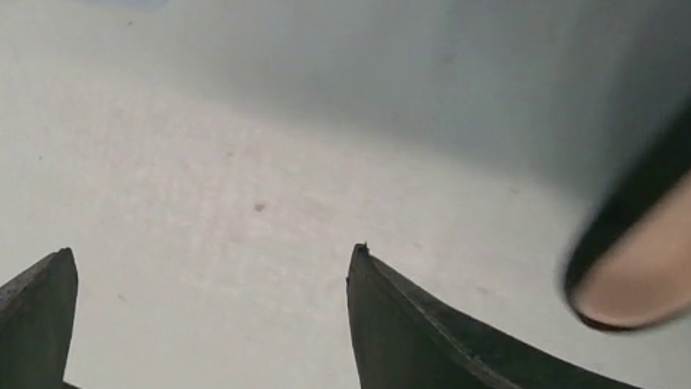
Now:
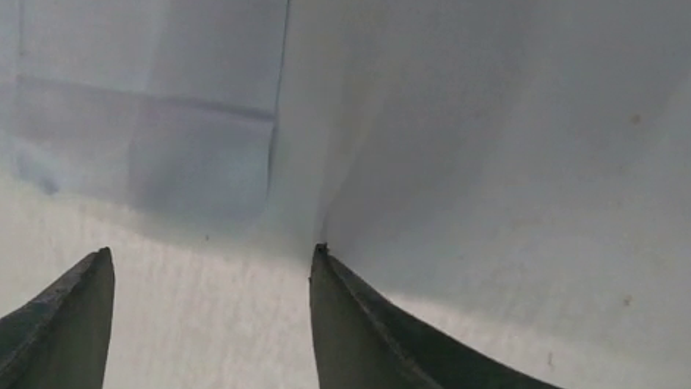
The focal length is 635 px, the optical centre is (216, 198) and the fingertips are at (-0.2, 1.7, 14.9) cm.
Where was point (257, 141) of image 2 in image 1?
out of view
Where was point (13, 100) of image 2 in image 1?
out of view
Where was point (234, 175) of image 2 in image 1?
out of view
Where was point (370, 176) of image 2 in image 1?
out of view
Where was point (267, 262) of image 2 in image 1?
[180, 48]
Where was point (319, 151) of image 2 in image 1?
out of view
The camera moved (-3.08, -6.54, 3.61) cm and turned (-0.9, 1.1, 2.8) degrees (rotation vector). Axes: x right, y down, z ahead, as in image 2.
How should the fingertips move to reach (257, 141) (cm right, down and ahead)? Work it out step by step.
In image 1: out of view, so can't triangulate
Depth: about 14.5 cm
Right of the camera = (x - centre x) * depth / focal length = (257 - 216) * 14.5 / 635 = 0.9 cm
Down from the camera = (y - centre y) * depth / focal length = (141 - 198) * 14.5 / 635 = -1.3 cm
Offset = (right, down, depth) - fingertips = (0.9, -1.3, 14.5) - (-0.2, 1.7, 14.9) = (1.1, -3.0, -0.4) cm
If I closed now, would that point be between the fingertips? no
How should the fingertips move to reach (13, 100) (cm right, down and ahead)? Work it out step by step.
In image 1: out of view, so can't triangulate
Depth: about 15.8 cm
Right of the camera = (x - centre x) * depth / focal length = (13 - 216) * 15.8 / 635 = -5.1 cm
Down from the camera = (y - centre y) * depth / focal length = (100 - 198) * 15.8 / 635 = -2.4 cm
Offset = (right, down, depth) - fingertips = (-5.1, -2.4, 15.8) - (-0.2, 1.7, 14.9) = (-4.9, -4.1, 0.9) cm
If I closed now, would that point be between the fingertips? no
